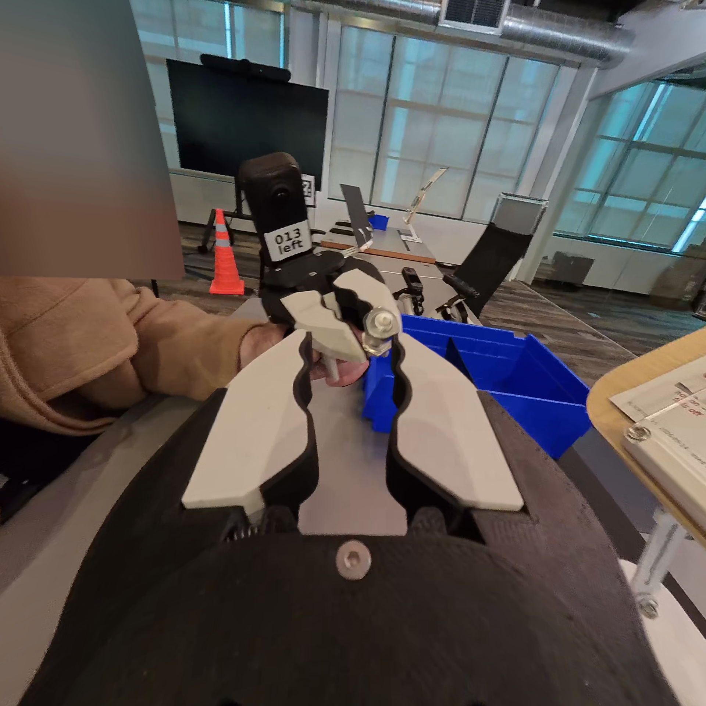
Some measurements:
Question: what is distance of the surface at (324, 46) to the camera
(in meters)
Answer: Depth: 3.794 meters.

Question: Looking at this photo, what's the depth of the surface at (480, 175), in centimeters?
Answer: Depth: 460.2 centimeters.

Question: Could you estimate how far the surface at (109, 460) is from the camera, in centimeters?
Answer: 31.5 centimeters, roughly.

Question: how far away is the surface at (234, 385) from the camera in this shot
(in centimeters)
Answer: 9.5 centimeters.

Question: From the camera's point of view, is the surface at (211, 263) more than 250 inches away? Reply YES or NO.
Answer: NO.

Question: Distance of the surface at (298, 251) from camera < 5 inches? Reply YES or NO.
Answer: NO.

